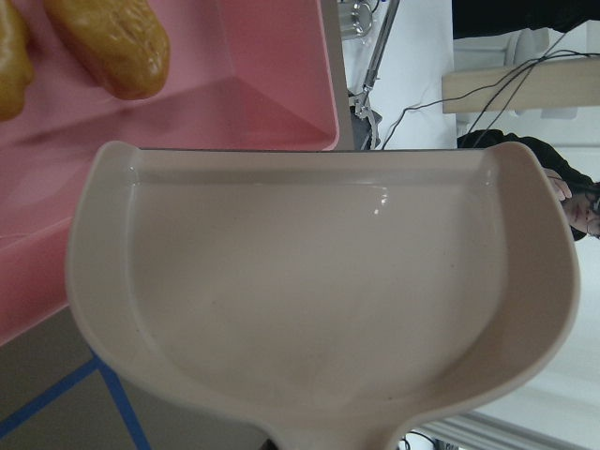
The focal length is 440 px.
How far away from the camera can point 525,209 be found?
9.20 inches

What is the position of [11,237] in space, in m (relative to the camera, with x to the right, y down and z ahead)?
(-0.183, 0.006, 0.275)

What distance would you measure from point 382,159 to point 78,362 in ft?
0.86

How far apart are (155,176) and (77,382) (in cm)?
17.7

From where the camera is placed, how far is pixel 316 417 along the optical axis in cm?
19.0

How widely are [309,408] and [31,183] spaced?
0.23 metres

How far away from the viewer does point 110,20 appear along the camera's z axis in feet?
0.86

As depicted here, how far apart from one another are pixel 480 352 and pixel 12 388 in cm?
29.0

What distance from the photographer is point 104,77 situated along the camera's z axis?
288 mm

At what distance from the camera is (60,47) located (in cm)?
28.3

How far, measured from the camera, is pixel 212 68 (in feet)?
1.26

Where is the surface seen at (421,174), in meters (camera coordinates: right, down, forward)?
(0.070, -0.030, 0.251)

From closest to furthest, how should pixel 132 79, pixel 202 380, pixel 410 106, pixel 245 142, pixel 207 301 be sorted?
pixel 202 380 → pixel 207 301 → pixel 132 79 → pixel 245 142 → pixel 410 106

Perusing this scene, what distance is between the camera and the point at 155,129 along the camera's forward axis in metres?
0.35

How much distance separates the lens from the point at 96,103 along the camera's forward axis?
307mm

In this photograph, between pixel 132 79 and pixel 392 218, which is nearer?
pixel 392 218

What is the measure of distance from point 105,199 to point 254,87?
21.4 cm

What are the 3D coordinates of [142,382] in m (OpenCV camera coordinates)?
(-0.065, 0.063, 0.178)

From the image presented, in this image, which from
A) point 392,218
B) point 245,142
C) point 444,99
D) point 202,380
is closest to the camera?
point 202,380

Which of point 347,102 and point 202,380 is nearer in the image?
point 202,380

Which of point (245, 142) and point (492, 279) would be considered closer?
point (492, 279)

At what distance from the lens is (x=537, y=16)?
51.89 inches

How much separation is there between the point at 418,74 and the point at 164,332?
2.960 ft
